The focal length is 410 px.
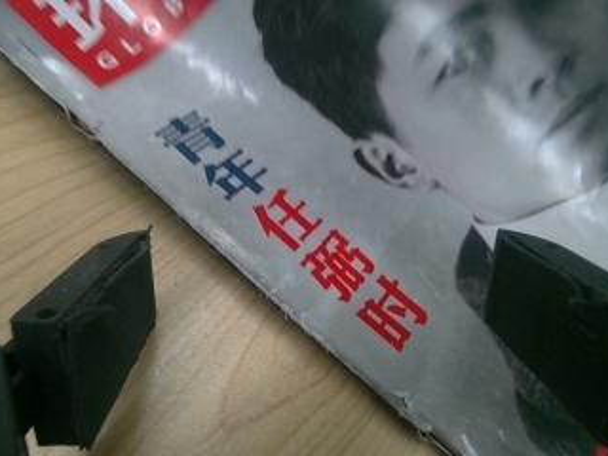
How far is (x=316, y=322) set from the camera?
0.354 feet

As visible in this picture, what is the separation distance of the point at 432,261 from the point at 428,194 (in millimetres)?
25

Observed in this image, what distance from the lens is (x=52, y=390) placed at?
5.8 centimetres

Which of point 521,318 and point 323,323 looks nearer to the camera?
point 521,318

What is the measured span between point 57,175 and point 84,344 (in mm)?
78

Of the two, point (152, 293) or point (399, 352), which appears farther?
point (399, 352)

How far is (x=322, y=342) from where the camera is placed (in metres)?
0.107

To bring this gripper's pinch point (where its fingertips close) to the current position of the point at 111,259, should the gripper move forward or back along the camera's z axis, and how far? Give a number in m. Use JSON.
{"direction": "back", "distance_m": 0.039}

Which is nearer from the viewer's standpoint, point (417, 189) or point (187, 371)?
point (187, 371)

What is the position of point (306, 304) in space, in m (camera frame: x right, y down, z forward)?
(0.001, 0.020, 0.110)

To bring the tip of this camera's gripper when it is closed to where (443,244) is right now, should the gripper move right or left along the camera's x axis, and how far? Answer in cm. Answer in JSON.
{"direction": "right", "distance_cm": 3.8}

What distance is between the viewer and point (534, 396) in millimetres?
100

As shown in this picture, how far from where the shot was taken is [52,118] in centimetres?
13.0

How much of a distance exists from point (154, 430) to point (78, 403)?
0.035 meters

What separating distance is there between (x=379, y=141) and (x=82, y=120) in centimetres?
9.6

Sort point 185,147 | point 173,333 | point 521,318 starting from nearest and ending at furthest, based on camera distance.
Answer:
point 521,318 → point 173,333 → point 185,147

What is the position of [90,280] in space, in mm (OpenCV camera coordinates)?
(-37, 9, 68)

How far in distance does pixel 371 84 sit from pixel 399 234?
5.8 cm

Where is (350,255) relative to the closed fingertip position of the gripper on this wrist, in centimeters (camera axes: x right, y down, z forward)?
(1.2, 0.1, 0.8)

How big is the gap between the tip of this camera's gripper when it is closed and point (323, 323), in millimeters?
19

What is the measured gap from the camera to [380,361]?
0.107 meters

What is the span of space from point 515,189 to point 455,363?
0.205 ft

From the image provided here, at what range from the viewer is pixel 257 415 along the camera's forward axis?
96 mm

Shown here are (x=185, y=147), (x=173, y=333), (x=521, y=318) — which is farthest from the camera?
(x=185, y=147)

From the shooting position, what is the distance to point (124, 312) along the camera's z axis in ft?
0.242

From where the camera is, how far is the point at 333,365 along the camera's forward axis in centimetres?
10.7

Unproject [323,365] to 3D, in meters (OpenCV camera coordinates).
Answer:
(0.005, 0.036, 0.107)
